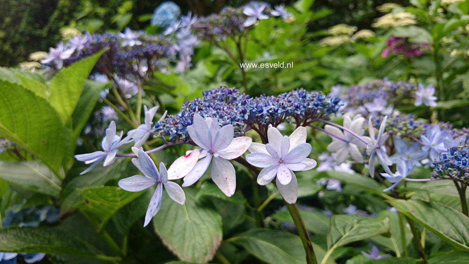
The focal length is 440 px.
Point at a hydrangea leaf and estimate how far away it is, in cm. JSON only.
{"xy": [275, 246], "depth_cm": 26.8}
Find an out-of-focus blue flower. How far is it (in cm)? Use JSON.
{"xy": [107, 147], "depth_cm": 22.7}
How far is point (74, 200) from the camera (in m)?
0.261
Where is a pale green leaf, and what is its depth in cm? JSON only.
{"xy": [188, 228], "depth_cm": 26.0}
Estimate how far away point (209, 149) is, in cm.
20.0
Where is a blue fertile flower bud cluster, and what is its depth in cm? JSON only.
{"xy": [248, 111], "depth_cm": 21.4}
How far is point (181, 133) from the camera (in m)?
0.214
